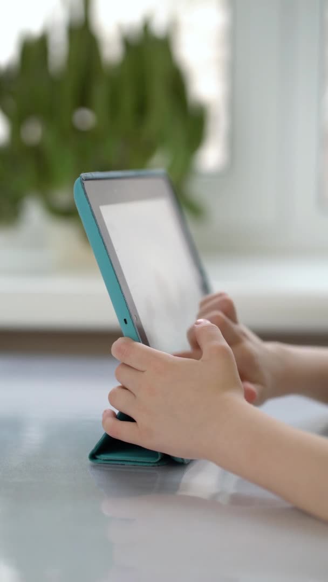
Please report the distance between the lens and the teal tablet case at (123,314). ~65.0 centimeters
What distance separates the tablet at (144,254) from the camera? ~72.5 centimeters
